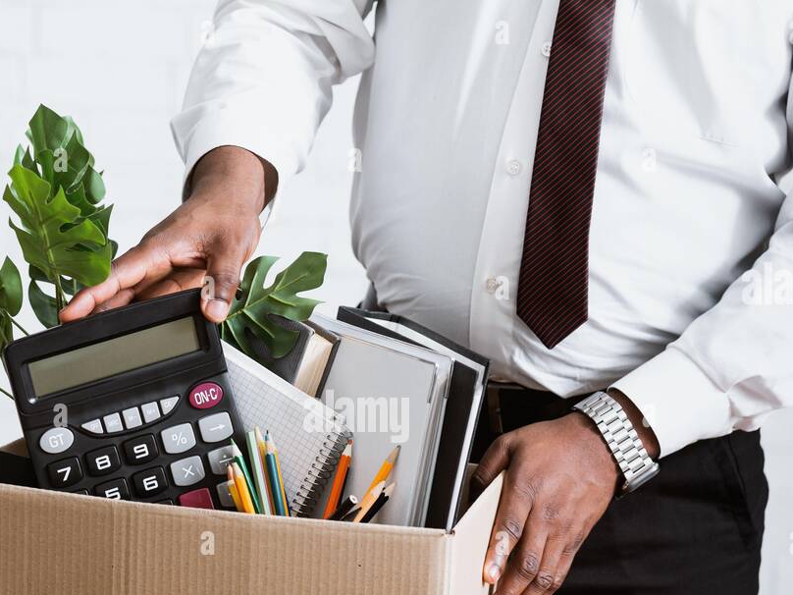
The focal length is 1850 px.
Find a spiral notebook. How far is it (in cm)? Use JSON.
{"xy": [289, 428], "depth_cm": 132.5}
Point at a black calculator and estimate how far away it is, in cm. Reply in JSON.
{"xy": [128, 404], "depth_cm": 131.1}
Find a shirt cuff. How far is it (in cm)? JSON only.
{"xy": [239, 138], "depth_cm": 162.6}
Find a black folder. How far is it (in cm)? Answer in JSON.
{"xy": [454, 407], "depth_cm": 131.9}
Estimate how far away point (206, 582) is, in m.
1.24
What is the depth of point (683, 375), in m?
1.51
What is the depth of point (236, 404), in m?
1.34
